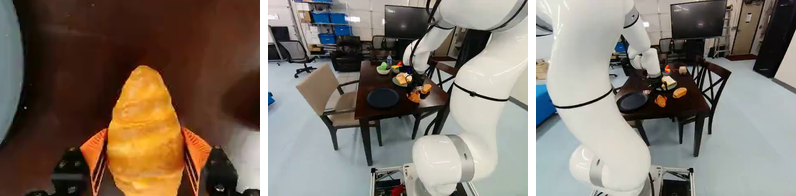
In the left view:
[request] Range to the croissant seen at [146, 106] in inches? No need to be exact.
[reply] 6 inches
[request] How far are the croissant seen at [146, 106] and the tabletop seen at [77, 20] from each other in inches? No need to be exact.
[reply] 4 inches
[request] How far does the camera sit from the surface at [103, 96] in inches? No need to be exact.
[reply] 7 inches
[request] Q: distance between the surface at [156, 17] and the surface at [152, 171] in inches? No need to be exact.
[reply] 5 inches
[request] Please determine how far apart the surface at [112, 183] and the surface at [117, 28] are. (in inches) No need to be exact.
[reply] 6 inches
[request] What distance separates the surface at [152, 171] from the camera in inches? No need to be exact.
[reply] 6 inches
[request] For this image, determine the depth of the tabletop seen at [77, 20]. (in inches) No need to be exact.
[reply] 7 inches
